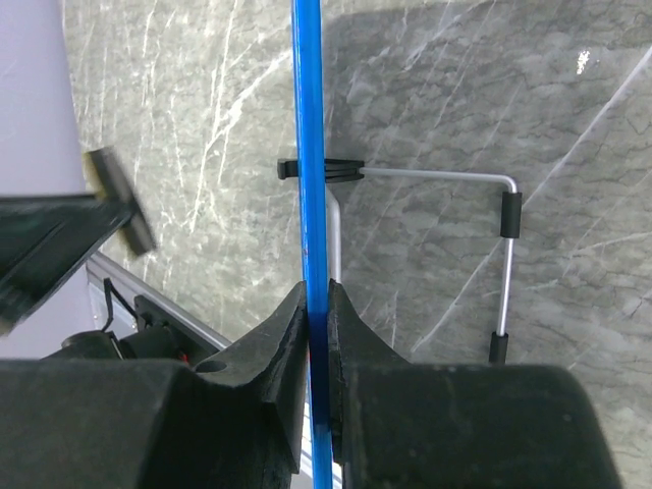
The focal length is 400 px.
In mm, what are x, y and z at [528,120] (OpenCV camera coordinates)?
(107, -67, 220)

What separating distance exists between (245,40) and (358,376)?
1.210ft

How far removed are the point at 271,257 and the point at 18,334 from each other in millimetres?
570

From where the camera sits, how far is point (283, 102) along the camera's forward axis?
33.1 centimetres

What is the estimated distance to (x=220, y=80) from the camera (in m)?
0.37

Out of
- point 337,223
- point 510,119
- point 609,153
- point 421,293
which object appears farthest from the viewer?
point 337,223

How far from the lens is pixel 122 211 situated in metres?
0.26

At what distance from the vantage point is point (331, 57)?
0.955 feet

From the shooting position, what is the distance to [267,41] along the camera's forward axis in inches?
12.85

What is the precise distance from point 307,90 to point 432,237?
194mm

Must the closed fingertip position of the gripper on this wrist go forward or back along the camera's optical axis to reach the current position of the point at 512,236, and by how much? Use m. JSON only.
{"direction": "forward", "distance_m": 0.089}

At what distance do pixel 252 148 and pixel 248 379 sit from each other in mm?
329

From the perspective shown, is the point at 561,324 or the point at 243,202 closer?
the point at 561,324

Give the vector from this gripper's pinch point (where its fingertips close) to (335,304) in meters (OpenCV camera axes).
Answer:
(0.006, 0.000, -0.031)

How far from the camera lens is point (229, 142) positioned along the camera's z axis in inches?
15.20

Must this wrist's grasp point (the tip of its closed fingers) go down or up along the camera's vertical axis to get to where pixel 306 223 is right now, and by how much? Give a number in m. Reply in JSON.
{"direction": "up", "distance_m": 0.024}

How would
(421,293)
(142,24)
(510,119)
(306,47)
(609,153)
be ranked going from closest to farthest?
(306,47), (609,153), (510,119), (421,293), (142,24)

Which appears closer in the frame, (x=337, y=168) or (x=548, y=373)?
(x=548, y=373)

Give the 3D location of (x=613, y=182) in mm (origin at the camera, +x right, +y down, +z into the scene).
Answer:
(142, -30, 202)

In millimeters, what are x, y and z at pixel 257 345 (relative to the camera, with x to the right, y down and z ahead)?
(-17, 23, 87)

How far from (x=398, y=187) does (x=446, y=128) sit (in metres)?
0.05

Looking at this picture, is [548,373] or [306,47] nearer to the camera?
[548,373]

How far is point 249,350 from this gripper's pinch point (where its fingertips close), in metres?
0.07

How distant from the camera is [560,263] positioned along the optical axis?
22.6 cm

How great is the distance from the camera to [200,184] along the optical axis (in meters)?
0.44

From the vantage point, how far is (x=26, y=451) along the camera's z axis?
0.03m

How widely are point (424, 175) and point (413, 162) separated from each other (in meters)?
0.01
